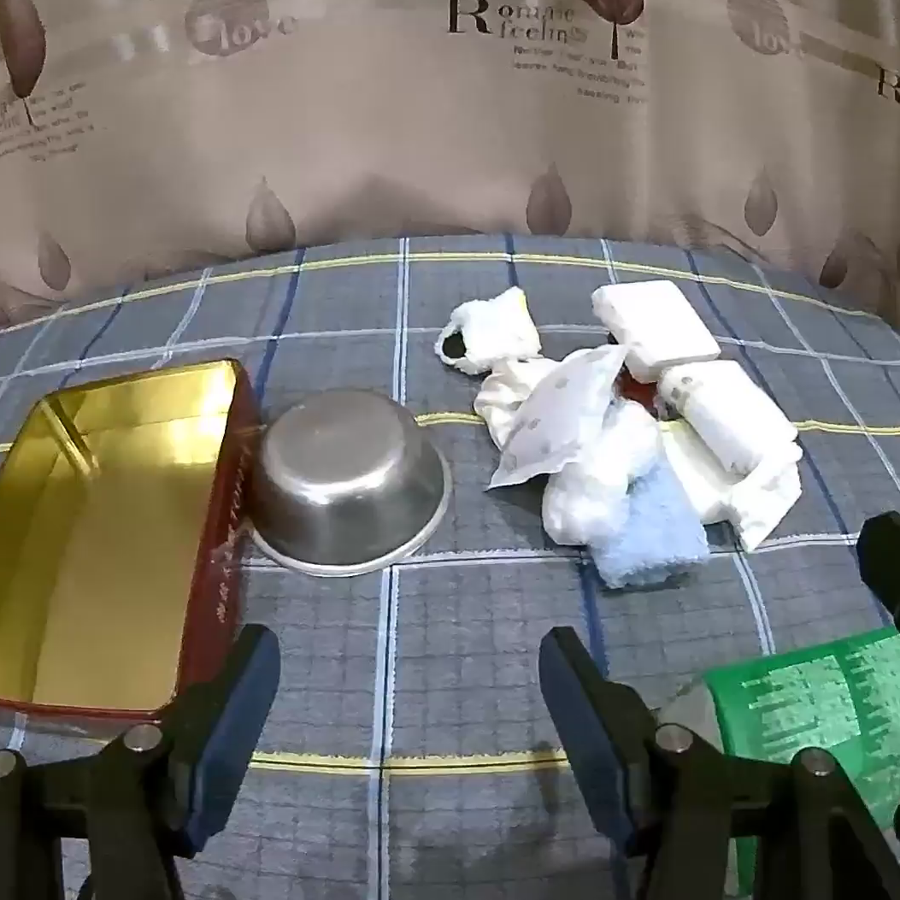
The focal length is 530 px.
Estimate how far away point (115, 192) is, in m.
0.422
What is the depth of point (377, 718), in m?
0.226
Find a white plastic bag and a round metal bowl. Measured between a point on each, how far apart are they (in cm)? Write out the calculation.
White plastic bag: at (555, 424), depth ≈ 26.6 cm
Round metal bowl: at (352, 482), depth ≈ 26.8 cm
Gap across the image ≈ 11.0 cm
Depth gap = 26.8 − 26.6 = 0.2 cm
Straight-line distance = √(gap across the image² + depth gap²) = √(11.0² + 0.2²) = 11.0 cm
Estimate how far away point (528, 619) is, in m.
0.253
